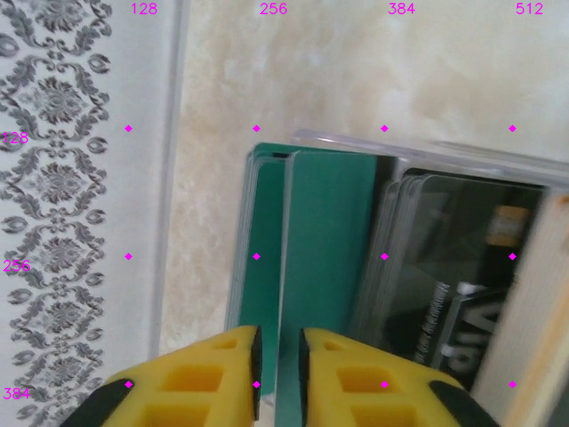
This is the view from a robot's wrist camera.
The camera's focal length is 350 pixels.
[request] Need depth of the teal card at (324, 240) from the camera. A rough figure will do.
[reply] 9cm
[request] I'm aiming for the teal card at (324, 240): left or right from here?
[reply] right
